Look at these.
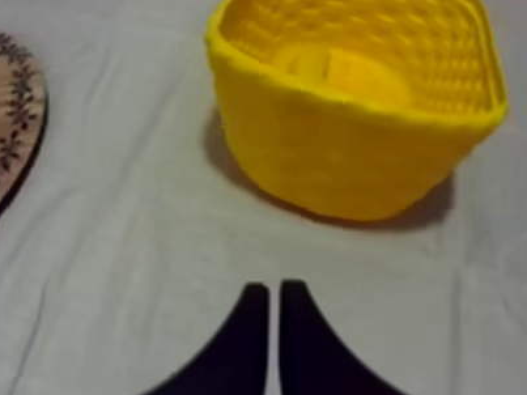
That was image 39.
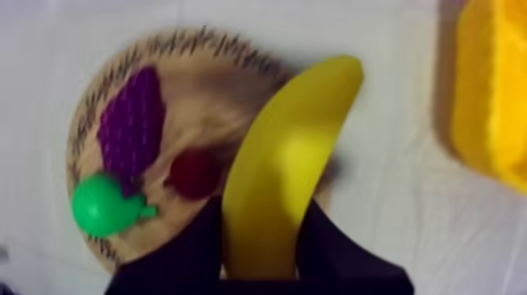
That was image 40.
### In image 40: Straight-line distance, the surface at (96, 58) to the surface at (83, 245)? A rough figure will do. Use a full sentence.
The distance from the surface at (96, 58) to the surface at (83, 245) is 235 mm.

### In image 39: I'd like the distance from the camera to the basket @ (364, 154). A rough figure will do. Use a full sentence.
The camera sees the basket @ (364, 154) at a depth of 267 mm.

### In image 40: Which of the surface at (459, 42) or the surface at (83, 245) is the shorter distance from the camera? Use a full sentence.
Depth-wise, of the surface at (459, 42) and the surface at (83, 245), the nearer is the surface at (459, 42).

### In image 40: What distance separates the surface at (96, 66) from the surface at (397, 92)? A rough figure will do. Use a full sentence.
The surface at (96, 66) and the surface at (397, 92) are 339 mm apart.

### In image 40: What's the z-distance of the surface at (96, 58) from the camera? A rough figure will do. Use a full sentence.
Judging by eye, the surface at (96, 58) is 306 mm from the camera.

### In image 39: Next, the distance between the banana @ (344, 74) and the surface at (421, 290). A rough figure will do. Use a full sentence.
The 3D distance between the banana @ (344, 74) and the surface at (421, 290) comes to 205 mm.

